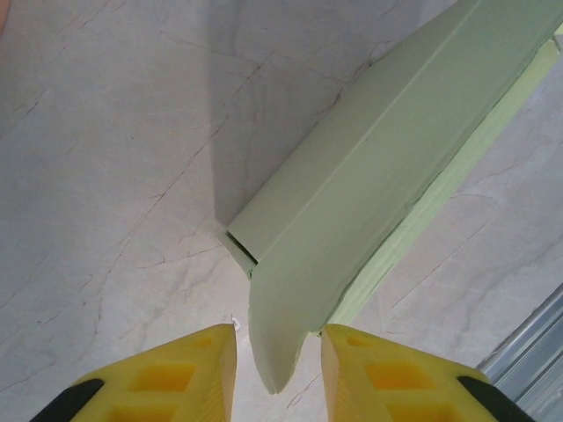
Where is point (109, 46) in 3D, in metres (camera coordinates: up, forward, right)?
(0.091, 0.188, -0.092)

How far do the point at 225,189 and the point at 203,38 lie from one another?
89 millimetres

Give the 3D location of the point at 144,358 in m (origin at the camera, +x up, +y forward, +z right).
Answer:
(-0.030, 0.071, -0.027)

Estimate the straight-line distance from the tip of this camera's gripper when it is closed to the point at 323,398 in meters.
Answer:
0.180

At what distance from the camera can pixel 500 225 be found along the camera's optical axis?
0.265 meters

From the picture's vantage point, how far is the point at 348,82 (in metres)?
0.224

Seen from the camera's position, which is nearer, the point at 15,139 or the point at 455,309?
the point at 15,139

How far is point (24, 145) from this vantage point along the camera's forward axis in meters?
0.183

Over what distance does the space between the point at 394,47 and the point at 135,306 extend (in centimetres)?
23.3

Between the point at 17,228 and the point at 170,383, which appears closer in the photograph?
the point at 170,383

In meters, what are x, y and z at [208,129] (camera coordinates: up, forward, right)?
(0.049, 0.205, -0.041)

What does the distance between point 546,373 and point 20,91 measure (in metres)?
0.425

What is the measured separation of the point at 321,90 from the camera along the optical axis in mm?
220

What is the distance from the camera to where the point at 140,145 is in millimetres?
197

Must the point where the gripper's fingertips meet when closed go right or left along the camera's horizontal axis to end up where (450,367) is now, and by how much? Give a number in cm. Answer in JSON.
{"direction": "right", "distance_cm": 3.3}

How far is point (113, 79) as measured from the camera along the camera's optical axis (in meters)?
0.190

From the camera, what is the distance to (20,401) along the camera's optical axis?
0.637 ft

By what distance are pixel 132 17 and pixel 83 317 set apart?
17.3 cm

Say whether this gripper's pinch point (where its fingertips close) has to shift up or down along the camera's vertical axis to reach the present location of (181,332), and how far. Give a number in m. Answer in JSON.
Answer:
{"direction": "down", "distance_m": 0.039}

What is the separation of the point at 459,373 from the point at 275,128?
175mm

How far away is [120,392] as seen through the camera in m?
0.059

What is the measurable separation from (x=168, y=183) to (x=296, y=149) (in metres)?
0.080

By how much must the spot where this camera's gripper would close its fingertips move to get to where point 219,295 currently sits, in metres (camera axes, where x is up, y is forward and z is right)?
(-0.017, 0.124, -0.036)

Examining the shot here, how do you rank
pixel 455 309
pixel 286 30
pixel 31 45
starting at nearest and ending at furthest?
pixel 31 45, pixel 286 30, pixel 455 309

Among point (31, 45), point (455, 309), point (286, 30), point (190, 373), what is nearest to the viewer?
point (190, 373)

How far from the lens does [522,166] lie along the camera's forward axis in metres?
0.265

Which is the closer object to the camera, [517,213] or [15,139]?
[15,139]
